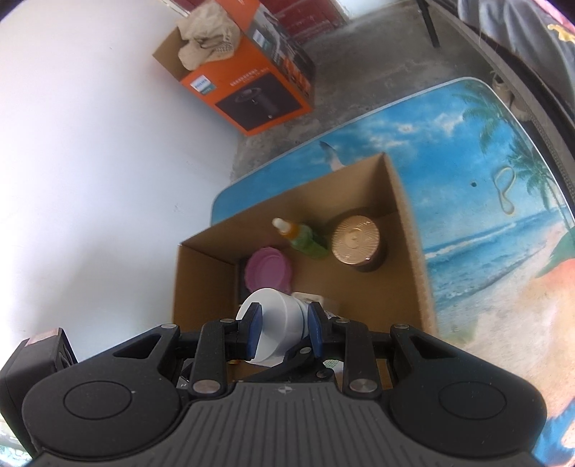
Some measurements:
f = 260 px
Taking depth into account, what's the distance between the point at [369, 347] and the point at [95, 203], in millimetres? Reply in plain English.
The vector from the point at [369, 347] to the point at [95, 203] has a length of 924 millimetres.
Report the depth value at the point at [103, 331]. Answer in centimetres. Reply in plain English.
The point at [103, 331] lies at roughly 65.6 centimetres from the camera.
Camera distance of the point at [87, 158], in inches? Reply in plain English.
Relative to the camera, the point at [87, 158] sits at a depth of 27.4 inches.
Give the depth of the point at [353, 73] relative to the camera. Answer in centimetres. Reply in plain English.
The camera is separated from the point at [353, 73] by 107.5 centimetres.
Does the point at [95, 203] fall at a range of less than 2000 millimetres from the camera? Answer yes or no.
Yes.
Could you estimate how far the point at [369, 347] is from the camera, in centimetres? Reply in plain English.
From the viewpoint of this photo, the point at [369, 347] is 7.5 centimetres away.
